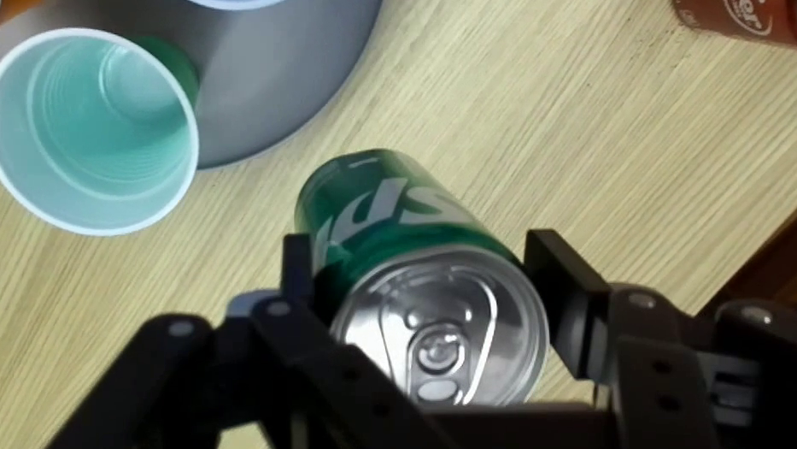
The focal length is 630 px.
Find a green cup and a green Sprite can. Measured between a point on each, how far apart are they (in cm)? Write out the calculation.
Green cup: pixel (91, 129), depth ≈ 33.0 cm
Green Sprite can: pixel (390, 219), depth ≈ 16.4 cm
Difference across the image ≈ 14.2 cm
Depth difference = 33.0 - 16.4 = 16.6 cm
Straight-line distance = √(difference across the image² + depth difference²) = √(14.2² + 16.6²) = 21.8 cm
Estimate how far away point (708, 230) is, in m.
0.422
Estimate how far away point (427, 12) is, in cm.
37.2
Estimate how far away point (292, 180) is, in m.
0.411
